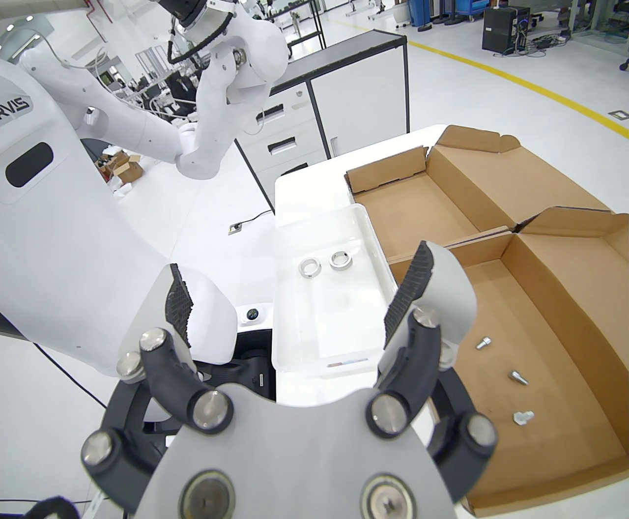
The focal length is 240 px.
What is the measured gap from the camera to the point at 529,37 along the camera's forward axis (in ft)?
8.546

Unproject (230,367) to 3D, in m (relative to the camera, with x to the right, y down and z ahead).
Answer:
(-0.153, 0.242, 0.481)

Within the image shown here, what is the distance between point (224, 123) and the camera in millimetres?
411

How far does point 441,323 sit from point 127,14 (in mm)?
6809

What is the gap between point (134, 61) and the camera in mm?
4416

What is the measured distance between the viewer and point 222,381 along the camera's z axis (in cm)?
46.3

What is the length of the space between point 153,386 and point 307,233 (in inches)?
18.84

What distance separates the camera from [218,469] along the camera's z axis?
0.047 meters

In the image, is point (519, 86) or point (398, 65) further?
point (519, 86)

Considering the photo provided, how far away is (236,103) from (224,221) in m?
1.930

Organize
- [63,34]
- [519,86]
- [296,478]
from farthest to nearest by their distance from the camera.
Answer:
[63,34] → [519,86] → [296,478]

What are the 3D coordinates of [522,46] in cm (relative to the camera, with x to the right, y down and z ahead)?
(268.2, -249.8, 250.9)

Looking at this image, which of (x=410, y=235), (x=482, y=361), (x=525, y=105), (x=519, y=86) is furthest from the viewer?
(x=519, y=86)

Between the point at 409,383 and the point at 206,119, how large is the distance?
0.481m

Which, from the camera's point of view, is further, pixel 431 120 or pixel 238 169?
pixel 238 169

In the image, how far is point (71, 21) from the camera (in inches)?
151.85

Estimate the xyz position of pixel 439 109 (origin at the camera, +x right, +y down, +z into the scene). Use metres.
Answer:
(1.332, -1.386, 2.222)

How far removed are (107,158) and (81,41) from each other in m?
2.535

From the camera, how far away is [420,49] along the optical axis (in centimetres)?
346.5

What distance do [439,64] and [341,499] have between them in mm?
4177

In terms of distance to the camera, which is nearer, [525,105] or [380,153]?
[380,153]

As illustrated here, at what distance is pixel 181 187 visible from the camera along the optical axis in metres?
3.168

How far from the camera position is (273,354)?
33.0cm
